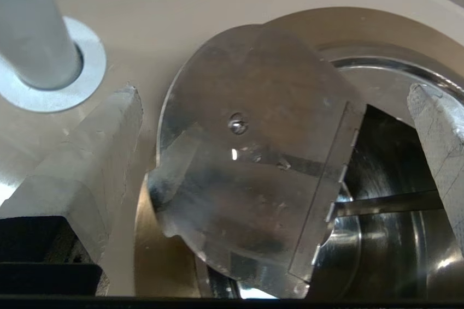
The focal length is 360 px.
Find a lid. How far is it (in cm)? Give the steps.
Pixel: (263, 108)
Edges: (219, 271), (284, 32)
Apparent size = √((284 − 219)² + (271 − 32)²) = 248 px
Real size ≈ 13.2 cm
Depth = focal length × real size ÷ apparent size = 360 × 13.2 ÷ 248 = 19.2 cm
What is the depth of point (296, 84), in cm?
20.5
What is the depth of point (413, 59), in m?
0.262
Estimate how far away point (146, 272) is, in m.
0.180
